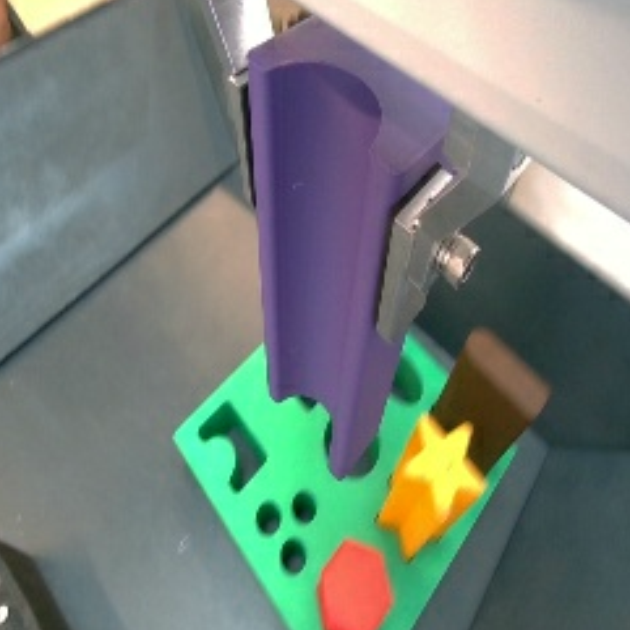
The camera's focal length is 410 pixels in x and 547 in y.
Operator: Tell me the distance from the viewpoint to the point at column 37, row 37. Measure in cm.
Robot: Approx. 47.5 cm.
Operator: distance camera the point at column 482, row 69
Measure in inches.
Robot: Approx. 2.6 in.
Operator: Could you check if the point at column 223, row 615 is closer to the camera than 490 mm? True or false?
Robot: True.
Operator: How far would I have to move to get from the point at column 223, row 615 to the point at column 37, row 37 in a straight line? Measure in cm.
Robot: Approx. 52.3 cm.
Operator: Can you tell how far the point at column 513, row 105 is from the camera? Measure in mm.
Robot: Approx. 66 mm.
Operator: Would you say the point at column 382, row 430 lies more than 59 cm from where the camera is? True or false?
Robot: False.
